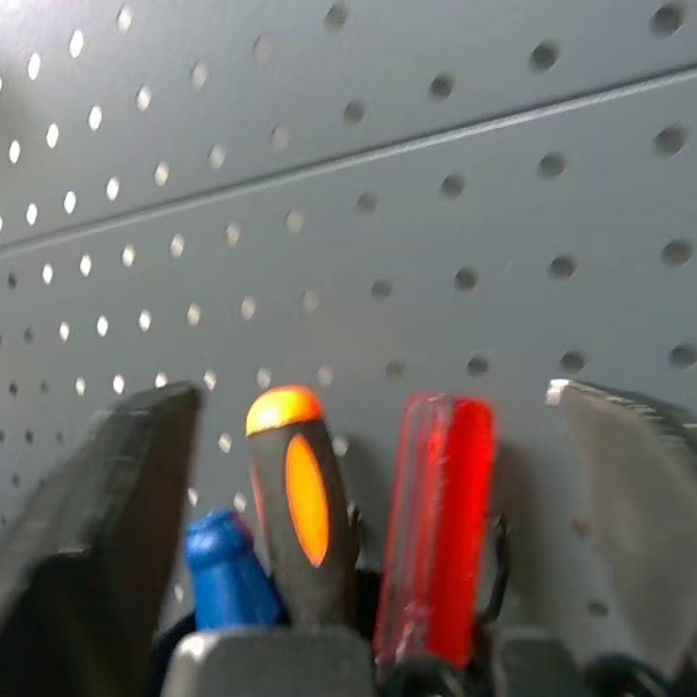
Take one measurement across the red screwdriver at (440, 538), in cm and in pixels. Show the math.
Actual size ≈ 2.3 cm
Edge pixels: (388, 532), (484, 543)
Size in pixels = √((484 - 388)² + (543 - 532)²) = 97 px
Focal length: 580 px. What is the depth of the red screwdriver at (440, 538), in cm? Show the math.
Depth = focal length · actual size / size in pixels = 580 · 2.3 / 97 = 13.8 cm
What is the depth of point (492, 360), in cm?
15.5
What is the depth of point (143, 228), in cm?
20.5
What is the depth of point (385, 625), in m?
0.135
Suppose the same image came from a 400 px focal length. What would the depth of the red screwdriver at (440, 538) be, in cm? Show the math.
Depth = focal length · actual size / size in pixels = 400 · 2.3 / 97 = 9.5 cm
